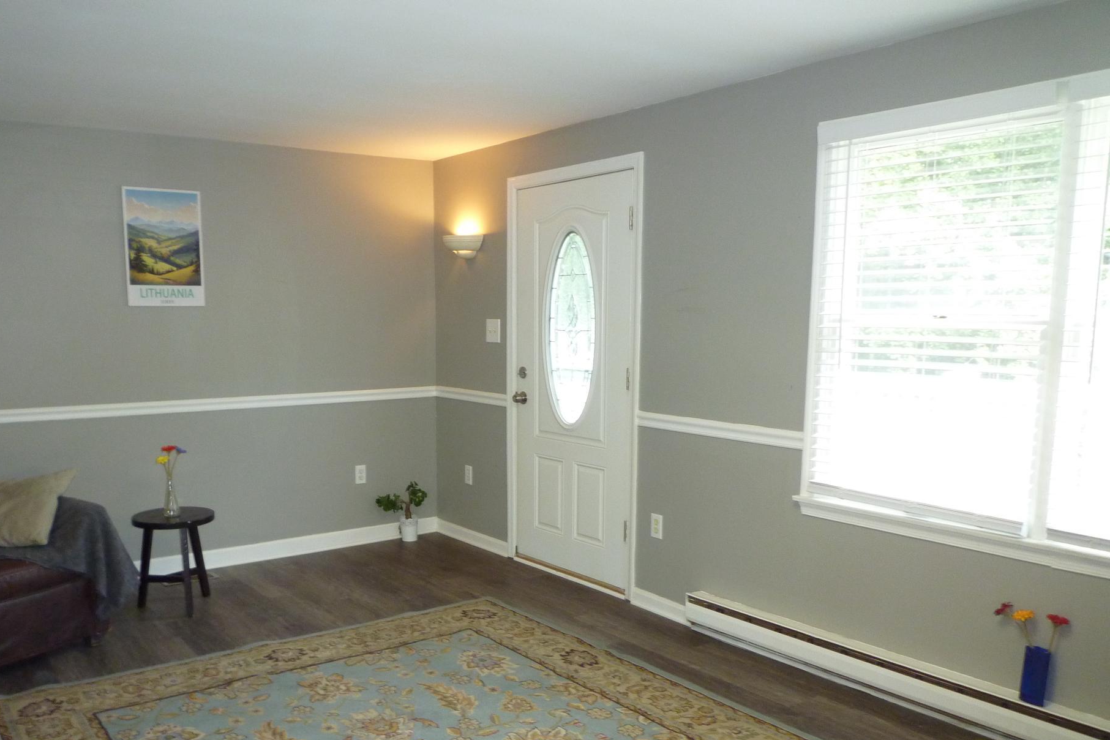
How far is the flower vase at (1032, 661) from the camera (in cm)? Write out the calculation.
Edges: (1032, 610), (1032, 705)
Actual size ≈ 30.6 cm
Apparent size = 705 - 610 = 95 px
Focal length ≈ 910 px
Distance from the camera = focal length * actual size / apparent size = 910 * 30.6 / 95 = 293.1 cm
